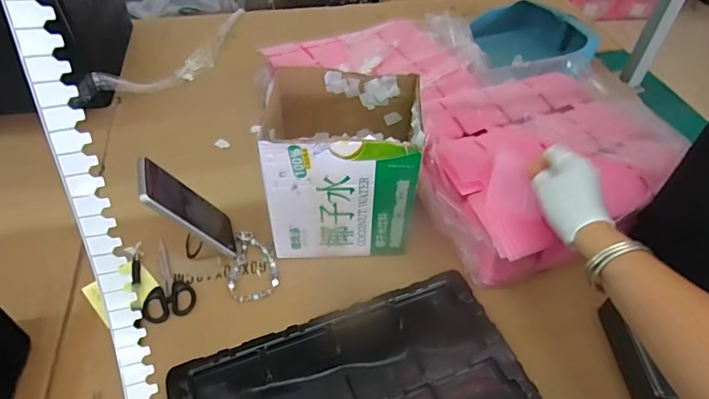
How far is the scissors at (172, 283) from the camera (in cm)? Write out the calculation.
Edge pixels: (164, 245), (143, 320)
Physical size across the line of sight ≈ 10.2 cm
Size in the image = sqrt((164 - 143)^2 + (320 - 245)^2) = 78 px
Focal length ≈ 460 px
Distance from the camera = focal length * physical size / size in the image = 460 * 10.2 / 78 = 60.2 cm
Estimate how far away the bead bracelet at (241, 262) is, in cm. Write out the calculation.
Edge pixels: (247, 231), (247, 302)
Physical size across the line of sight ≈ 9.7 cm
Size in the image = 302 - 231 = 71 px
Distance from the camera = focal length * physical size / size in the image = 460 * 9.7 / 71 = 62.8 cm
